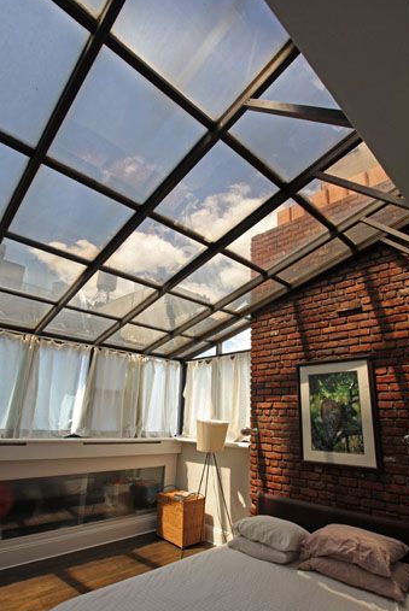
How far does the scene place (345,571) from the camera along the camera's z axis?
2.31 metres

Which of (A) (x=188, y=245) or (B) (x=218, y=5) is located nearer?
(B) (x=218, y=5)

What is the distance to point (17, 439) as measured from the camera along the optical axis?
3.67 metres

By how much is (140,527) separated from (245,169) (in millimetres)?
4557

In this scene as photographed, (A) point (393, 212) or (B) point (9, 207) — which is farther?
(A) point (393, 212)

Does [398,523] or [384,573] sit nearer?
[384,573]

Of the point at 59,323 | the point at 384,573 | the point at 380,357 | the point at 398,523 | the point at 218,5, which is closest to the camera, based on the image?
the point at 218,5

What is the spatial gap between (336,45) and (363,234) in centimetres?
254

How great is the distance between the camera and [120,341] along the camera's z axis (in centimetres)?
479

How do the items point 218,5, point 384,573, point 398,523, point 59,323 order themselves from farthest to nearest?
1. point 59,323
2. point 398,523
3. point 384,573
4. point 218,5

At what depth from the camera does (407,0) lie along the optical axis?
37.8 inches

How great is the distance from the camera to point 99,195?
2.60m

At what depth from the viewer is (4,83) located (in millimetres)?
1924

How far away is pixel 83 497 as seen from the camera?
163 inches

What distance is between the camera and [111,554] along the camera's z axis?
374cm

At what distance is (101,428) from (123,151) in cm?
355

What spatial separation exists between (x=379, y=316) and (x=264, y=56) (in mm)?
2397

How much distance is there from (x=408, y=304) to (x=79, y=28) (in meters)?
3.14

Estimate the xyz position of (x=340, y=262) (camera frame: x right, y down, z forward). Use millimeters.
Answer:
(1448, -453, 3697)

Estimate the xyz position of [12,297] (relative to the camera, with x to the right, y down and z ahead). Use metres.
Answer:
(-1.97, -0.08, 3.55)

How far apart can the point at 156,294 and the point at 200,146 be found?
178 cm

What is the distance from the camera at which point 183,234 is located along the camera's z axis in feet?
9.97

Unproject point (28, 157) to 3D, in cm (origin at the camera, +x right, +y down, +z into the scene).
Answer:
(-113, -95, 227)
